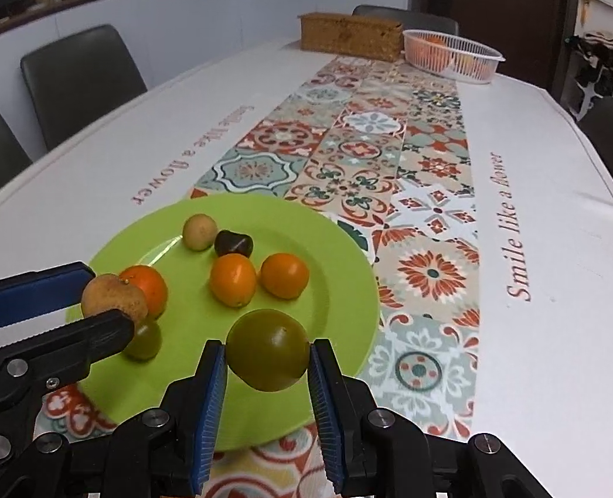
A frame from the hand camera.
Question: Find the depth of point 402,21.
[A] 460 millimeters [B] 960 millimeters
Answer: B

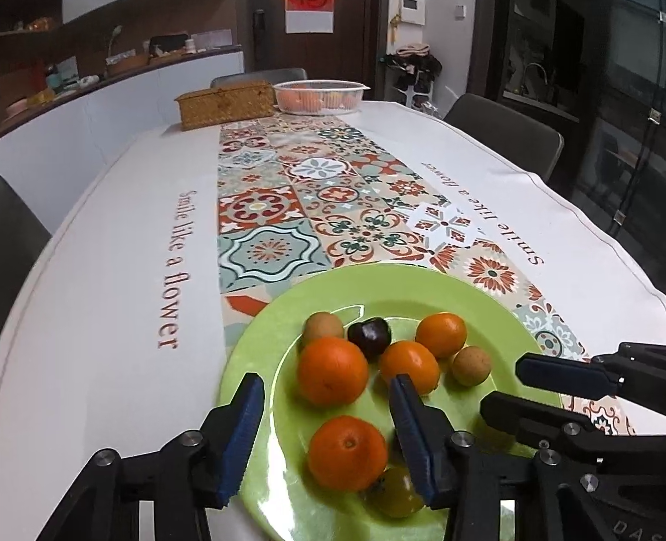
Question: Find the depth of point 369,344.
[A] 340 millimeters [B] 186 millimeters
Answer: B

